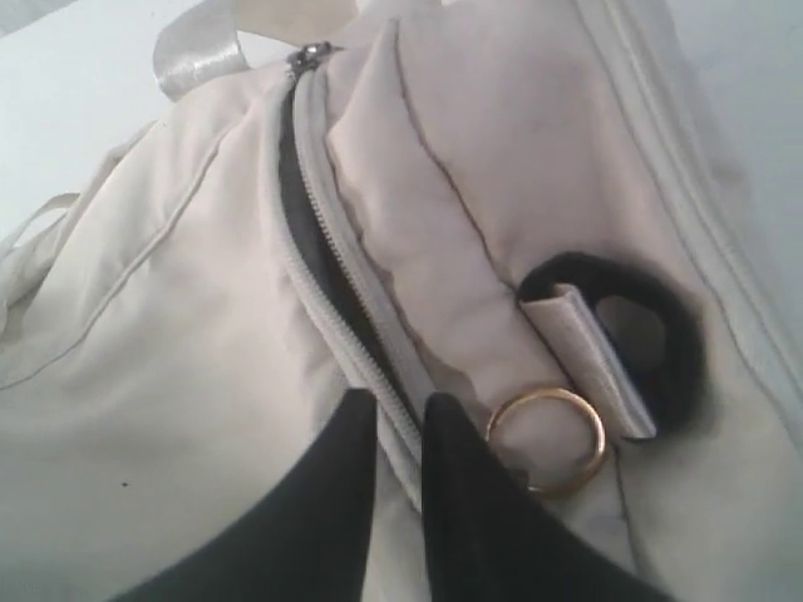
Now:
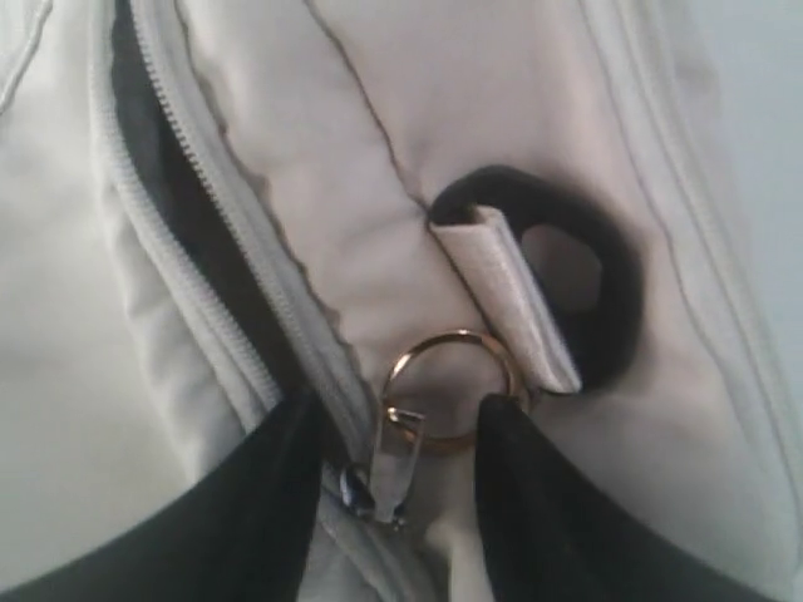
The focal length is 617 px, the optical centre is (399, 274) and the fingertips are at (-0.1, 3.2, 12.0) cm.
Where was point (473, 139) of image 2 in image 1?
[550, 233]
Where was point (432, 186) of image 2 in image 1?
[519, 271]
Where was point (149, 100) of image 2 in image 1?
[309, 218]
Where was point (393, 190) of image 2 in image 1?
[488, 276]
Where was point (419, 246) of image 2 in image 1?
[511, 320]
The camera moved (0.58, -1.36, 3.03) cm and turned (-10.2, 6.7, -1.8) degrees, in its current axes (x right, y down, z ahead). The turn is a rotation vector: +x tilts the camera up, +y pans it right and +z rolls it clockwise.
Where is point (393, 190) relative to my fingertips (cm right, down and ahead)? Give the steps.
Same point in image 1: (488, 276)
Lens distortion: small
Without the rotation = (488, 276) rotated by (10.2, -6.7, 1.8) degrees = (417, 167)
Disparity in x = 417 − 393 = 24 px
Pixels from centre = 417 − 399 = 18 px
Depth = (focal length × move right − pixels from centre × move ahead) ÷ disparity = (617 × 0.58 − 18 × 3.03) ÷ 24 = (357.86 − 54.54) ÷ 24 = 303.32 ÷ 24 = 12.6 cm
Right of the camera = (x − centre x) × depth ÷ focal length = (393 − 399) × 12.6 ÷ 617 = -0.1 cm
Down from the camera = (y − centre y) × depth ÷ focal length = (190 − 274) × 12.6 ÷ 617 = -1.7 cm
Offset = (right, down, depth) − fingertips = (-0.1, -1.7, 12.6) − (-0.1, 3.2, 12.0) = (0.0, -4.9, 0.6) cm
Between the fingers? no
